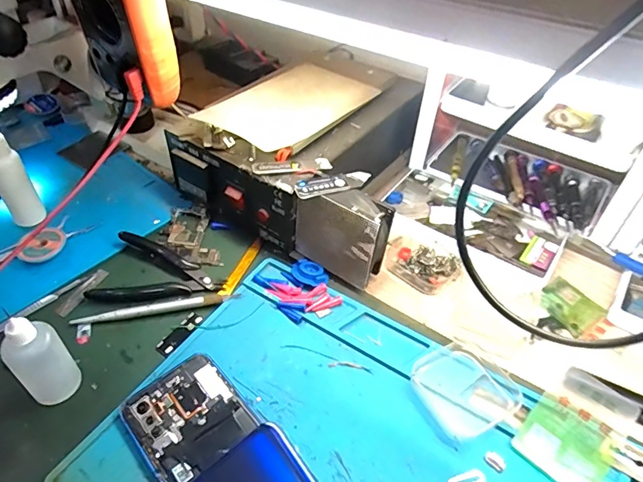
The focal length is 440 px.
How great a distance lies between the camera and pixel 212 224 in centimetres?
46.2

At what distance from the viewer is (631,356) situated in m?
0.38

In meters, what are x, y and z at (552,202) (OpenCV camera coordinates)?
(0.240, -0.040, 0.484)

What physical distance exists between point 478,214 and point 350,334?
8.36 inches

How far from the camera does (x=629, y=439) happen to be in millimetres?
321

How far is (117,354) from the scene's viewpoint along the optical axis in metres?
0.35

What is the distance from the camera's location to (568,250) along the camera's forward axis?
18.25 inches

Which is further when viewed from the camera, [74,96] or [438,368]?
[74,96]

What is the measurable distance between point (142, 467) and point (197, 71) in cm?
59.8

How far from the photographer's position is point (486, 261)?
43.3 centimetres

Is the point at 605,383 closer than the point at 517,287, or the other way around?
the point at 605,383

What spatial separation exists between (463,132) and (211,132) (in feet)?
1.11

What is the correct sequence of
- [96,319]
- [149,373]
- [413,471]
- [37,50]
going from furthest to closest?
1. [37,50]
2. [96,319]
3. [149,373]
4. [413,471]

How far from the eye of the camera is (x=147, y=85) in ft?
1.16

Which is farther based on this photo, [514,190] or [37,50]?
[514,190]

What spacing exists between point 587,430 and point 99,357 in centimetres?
36.8

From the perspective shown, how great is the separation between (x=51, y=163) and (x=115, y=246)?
208 mm

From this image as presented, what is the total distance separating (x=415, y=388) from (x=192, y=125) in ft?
1.05

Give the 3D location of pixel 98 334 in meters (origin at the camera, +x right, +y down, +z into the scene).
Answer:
(-0.191, 0.080, 0.367)

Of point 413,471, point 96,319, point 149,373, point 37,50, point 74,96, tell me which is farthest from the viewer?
point 74,96

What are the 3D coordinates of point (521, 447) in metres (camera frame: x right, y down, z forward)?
(0.136, 0.141, 0.315)

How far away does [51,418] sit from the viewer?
0.31 meters

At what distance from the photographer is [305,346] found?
36.6cm
